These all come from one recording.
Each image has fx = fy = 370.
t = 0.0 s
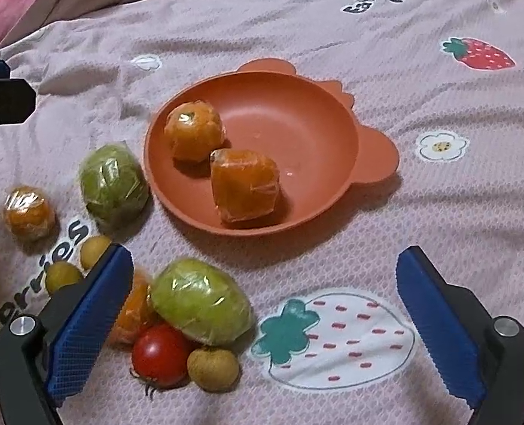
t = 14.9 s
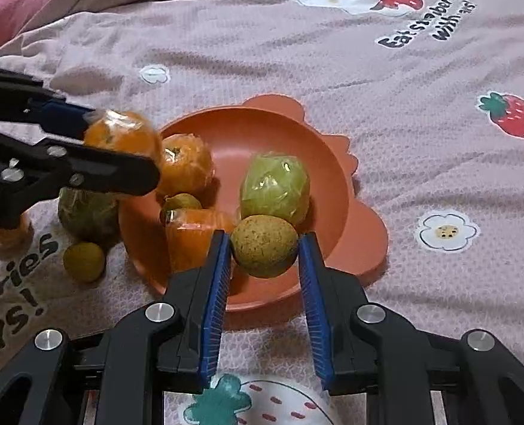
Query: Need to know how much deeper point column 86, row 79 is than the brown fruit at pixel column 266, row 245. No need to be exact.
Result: 7 inches
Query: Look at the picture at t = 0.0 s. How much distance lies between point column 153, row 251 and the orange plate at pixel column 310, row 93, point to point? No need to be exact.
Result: 6 inches
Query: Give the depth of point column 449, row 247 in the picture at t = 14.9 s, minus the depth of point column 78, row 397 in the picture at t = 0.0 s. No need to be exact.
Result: 1 inch
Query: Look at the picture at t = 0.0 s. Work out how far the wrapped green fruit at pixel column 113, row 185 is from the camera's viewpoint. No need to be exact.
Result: 8 inches
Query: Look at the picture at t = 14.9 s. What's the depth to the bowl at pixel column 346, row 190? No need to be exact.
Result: 8 inches
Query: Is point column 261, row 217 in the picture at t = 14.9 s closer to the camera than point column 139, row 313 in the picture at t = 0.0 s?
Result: yes
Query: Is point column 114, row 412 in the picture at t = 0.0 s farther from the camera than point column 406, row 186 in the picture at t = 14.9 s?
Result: no
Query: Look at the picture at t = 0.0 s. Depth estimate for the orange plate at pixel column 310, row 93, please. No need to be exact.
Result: 10 inches
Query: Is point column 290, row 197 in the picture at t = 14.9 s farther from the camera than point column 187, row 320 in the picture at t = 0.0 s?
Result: yes
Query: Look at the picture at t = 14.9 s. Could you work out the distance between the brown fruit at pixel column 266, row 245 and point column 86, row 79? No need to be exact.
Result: 11 inches
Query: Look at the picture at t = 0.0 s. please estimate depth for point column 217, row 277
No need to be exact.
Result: 7 inches
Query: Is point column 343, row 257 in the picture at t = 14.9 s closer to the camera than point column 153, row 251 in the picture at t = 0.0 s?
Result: yes
